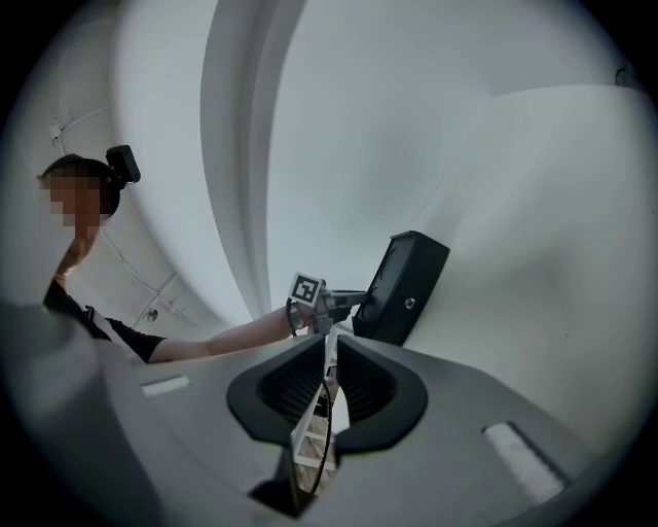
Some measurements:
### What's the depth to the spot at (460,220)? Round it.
9 in from the camera.

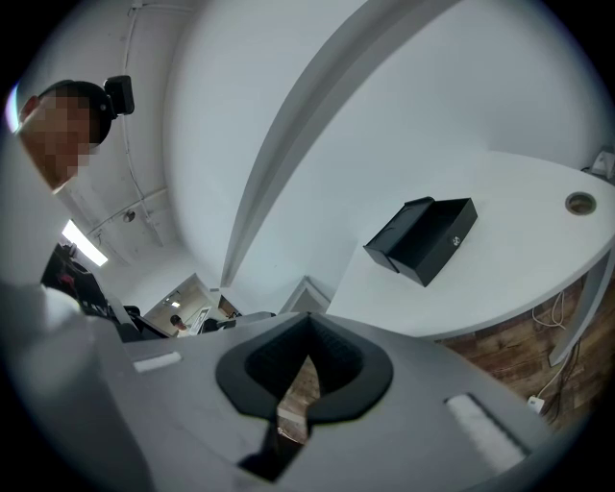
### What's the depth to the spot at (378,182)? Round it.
24 in from the camera.

